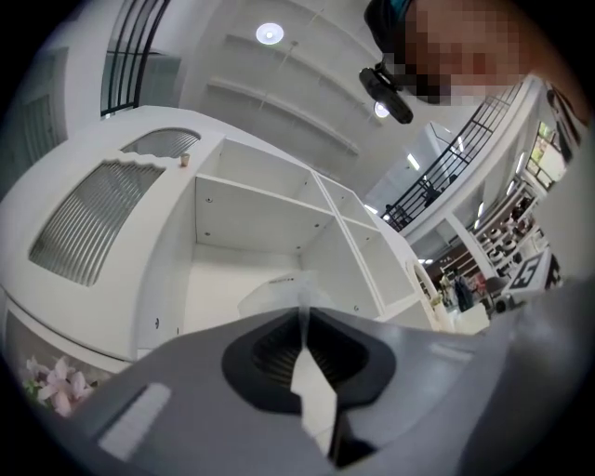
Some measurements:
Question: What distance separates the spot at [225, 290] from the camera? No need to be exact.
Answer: 0.4 m

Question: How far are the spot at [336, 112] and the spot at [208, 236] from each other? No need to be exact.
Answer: 5.1 m

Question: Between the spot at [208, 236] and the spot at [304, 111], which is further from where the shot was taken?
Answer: the spot at [304, 111]

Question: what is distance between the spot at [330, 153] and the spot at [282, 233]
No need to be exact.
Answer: 5.3 m

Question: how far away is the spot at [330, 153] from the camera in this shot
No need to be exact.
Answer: 4.6 m

